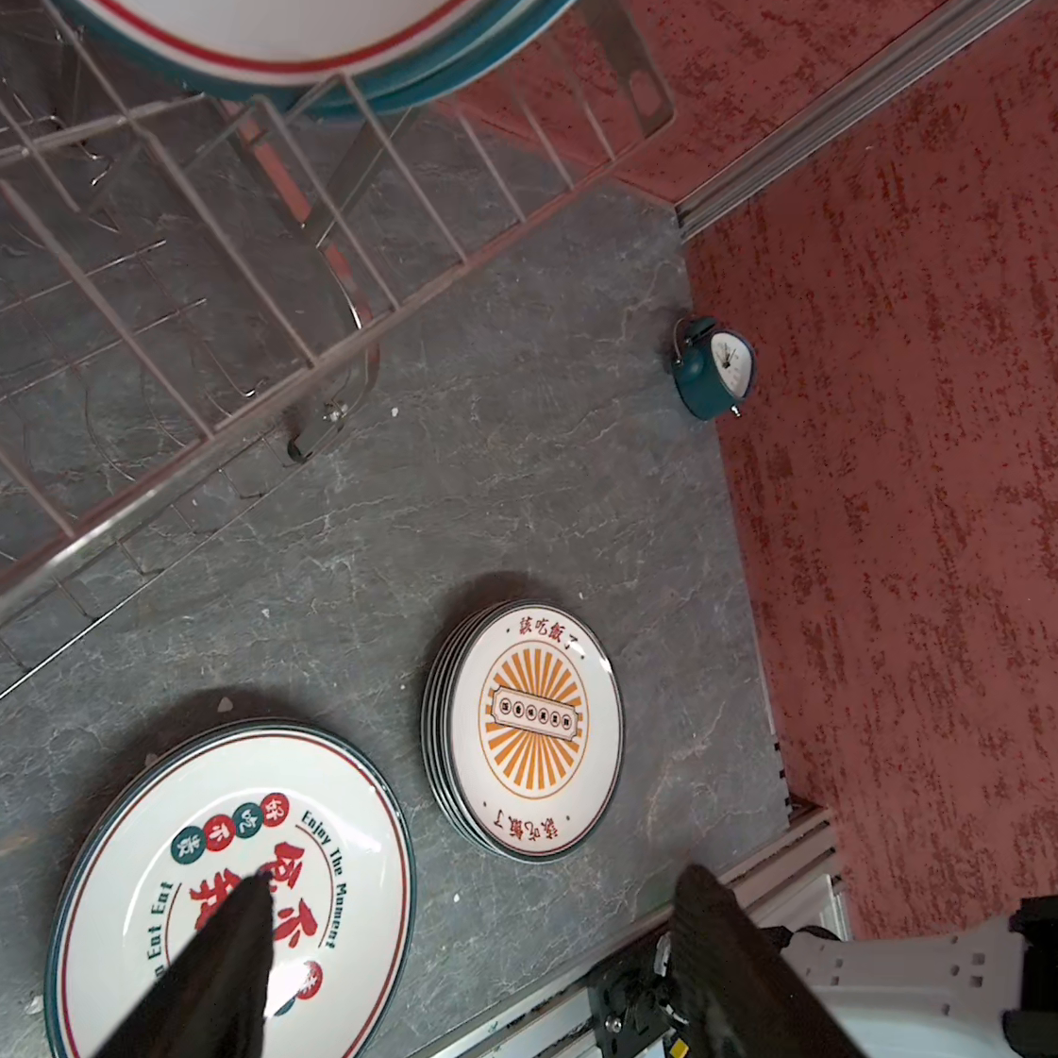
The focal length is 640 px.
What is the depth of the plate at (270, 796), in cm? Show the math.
True span ≈ 19.9 cm
Edges: (68, 882), (407, 940)
Apparent span = √((407 − 68)² + (940 − 882)²) = 344 px
Depth = focal length × true span / apparent span = 640 × 19.9 / 344 = 37.0 cm
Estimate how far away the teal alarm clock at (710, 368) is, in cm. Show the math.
True span ≈ 9.5 cm
Edges: (673, 368), (754, 368)
Apparent span = 754 − 673 = 81 px
Depth = focal length × true span / apparent span = 640 × 9.5 / 81 = 75.1 cm
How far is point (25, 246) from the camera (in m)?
0.379
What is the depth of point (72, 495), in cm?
37.0
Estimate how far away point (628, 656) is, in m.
0.616
